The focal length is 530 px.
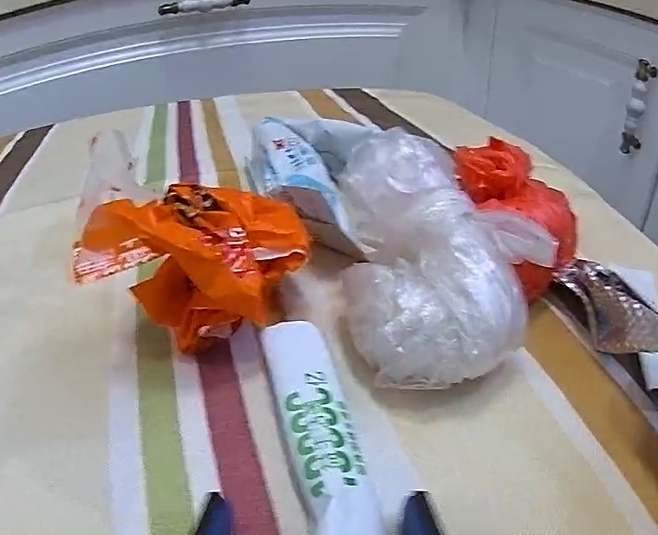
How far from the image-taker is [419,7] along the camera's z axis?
0.74 meters

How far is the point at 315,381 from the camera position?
0.456 ft

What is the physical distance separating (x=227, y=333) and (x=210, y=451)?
0.128 ft

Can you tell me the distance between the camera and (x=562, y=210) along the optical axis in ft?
0.61

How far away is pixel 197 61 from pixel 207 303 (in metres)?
0.60

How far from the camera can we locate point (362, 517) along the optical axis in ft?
0.35

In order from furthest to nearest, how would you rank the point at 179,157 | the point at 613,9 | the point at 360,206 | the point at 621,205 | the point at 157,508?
the point at 621,205 > the point at 613,9 > the point at 179,157 > the point at 360,206 > the point at 157,508

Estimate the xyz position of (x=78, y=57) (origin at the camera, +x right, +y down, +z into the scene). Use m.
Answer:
(-0.309, -0.282, 0.593)

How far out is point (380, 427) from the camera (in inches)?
5.56

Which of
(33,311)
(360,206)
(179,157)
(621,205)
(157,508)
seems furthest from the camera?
(621,205)

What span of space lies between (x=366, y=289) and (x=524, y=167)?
0.09 m

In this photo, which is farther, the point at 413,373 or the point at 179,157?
the point at 179,157

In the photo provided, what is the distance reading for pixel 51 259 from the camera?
0.22 m

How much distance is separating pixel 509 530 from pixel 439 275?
6.9 cm

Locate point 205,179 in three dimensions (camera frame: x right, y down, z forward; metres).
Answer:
(-0.067, -0.050, 0.287)

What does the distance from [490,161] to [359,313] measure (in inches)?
3.17

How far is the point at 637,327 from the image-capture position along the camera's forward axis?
6.01 inches

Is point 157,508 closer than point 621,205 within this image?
Yes

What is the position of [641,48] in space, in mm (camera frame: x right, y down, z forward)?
(352, -272, 504)

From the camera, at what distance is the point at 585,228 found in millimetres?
251

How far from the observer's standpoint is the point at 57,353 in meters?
0.17

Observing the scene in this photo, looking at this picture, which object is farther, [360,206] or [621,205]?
[621,205]

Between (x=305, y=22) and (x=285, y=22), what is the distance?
0.03 meters
